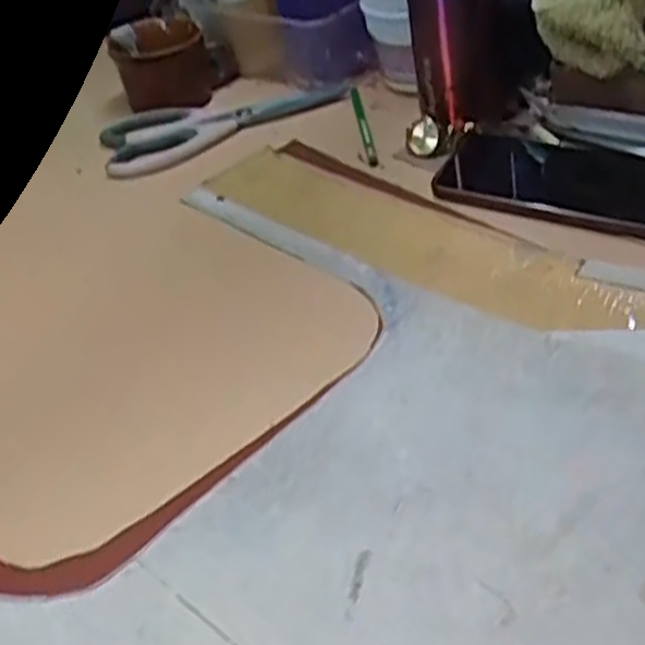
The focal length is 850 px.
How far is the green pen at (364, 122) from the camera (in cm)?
71.4
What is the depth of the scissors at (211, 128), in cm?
72.6
